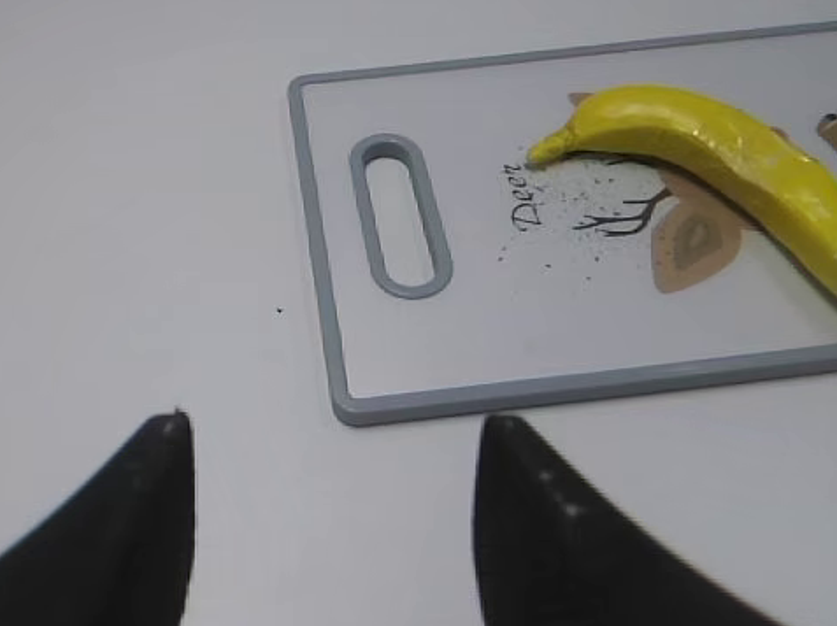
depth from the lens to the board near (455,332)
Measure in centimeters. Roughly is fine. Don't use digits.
Thirty-eight centimetres
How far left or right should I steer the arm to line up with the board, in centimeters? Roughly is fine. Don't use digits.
Right six centimetres
